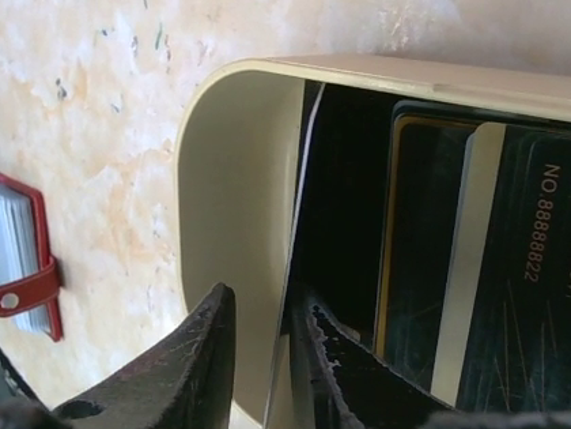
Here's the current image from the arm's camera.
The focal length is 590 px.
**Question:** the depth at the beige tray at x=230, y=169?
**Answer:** 0.173 m

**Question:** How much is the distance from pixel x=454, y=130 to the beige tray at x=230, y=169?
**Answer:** 0.070 m

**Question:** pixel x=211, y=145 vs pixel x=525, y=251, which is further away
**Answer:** pixel x=211, y=145

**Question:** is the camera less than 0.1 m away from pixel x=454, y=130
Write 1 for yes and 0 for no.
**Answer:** 0

